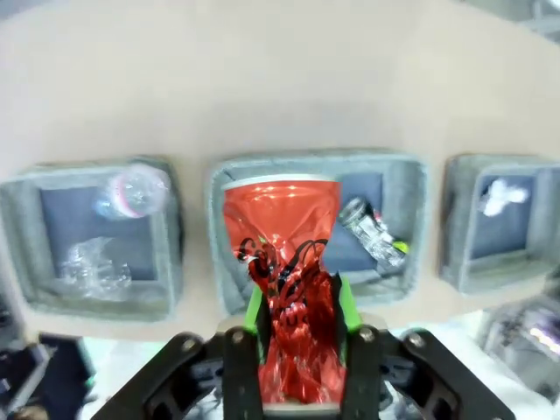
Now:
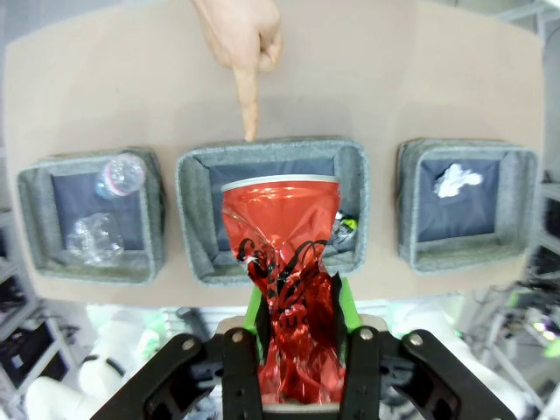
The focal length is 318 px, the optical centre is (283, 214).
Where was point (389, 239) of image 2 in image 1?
[435, 260]
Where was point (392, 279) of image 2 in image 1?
[431, 302]
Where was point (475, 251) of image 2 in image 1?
[511, 269]
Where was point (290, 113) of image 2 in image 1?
[335, 121]
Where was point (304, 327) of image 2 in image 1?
moved
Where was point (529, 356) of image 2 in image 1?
[526, 360]
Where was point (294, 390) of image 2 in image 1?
moved
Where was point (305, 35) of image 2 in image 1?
[353, 33]
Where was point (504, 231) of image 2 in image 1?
[534, 247]
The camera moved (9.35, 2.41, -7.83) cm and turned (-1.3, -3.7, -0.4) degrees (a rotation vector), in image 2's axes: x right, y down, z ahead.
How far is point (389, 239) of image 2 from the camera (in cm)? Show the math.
Match in image 1: (435, 260)
Lens distortion: too large to triangulate
Depth: about 57.8 cm
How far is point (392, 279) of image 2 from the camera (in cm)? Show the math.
Match in image 1: (431, 302)
Lens distortion: too large to triangulate
Depth: about 60.3 cm
